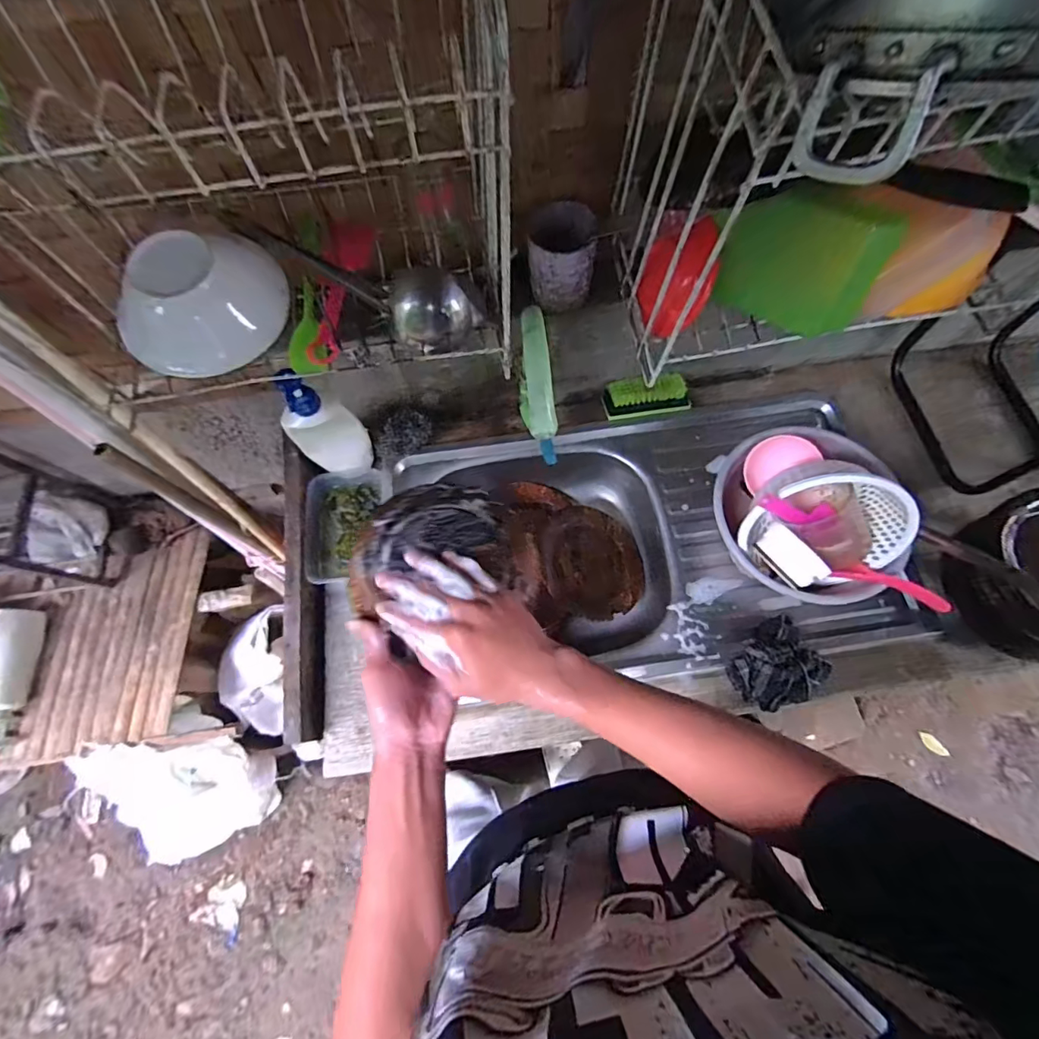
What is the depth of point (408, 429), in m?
0.750
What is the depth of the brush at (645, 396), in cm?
79.1
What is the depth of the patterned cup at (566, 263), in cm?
61.3
